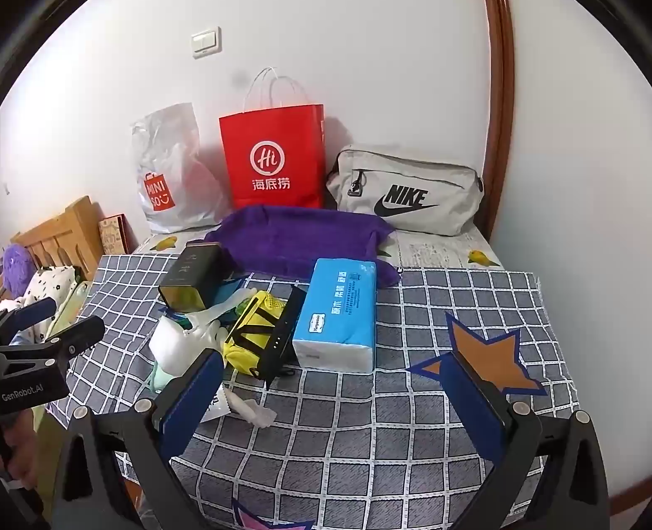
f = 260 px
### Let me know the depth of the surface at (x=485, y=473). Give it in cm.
15.8

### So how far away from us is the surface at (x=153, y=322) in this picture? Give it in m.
0.351

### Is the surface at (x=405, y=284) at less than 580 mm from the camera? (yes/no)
yes

